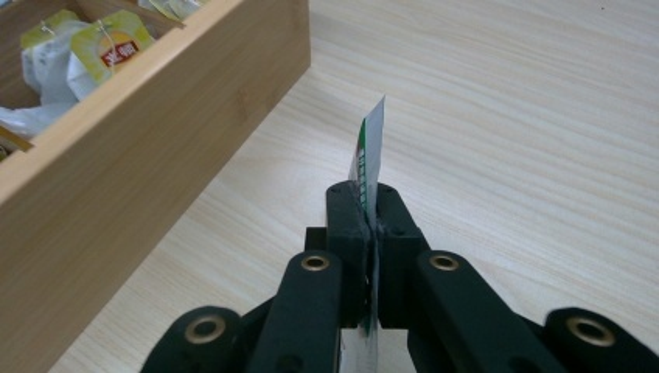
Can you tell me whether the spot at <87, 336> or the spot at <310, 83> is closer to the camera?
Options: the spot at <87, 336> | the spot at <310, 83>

the spot at <87, 336>

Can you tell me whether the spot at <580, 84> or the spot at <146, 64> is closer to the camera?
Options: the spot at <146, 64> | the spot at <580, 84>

the spot at <146, 64>

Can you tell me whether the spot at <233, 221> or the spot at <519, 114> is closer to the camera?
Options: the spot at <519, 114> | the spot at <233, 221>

the spot at <233, 221>

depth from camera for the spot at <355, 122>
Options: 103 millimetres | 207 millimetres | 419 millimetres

207 millimetres

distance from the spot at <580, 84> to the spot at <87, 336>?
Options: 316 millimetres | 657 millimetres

316 millimetres

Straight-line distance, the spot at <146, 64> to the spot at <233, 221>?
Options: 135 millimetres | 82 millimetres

82 millimetres

